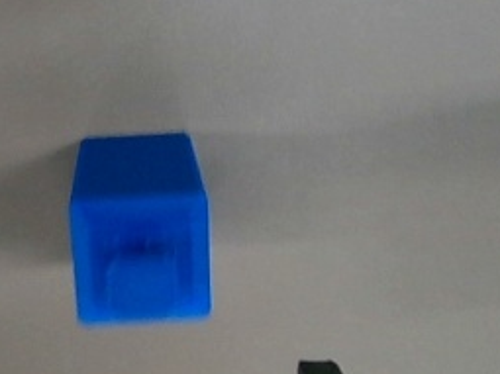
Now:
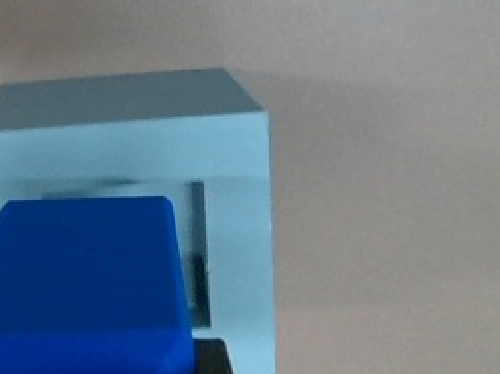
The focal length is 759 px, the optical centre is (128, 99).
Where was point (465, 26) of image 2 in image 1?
out of view
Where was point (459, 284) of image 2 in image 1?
out of view
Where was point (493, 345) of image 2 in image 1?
out of view
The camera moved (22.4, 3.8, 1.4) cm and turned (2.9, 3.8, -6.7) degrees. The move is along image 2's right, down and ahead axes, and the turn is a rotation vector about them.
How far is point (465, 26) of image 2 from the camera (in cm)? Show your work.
Match in image 1: out of view, so can't triangulate
Estimated depth ≈ 30.7 cm
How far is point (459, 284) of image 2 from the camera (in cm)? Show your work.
Match in image 1: out of view, so can't triangulate
Estimated depth ≈ 33.0 cm
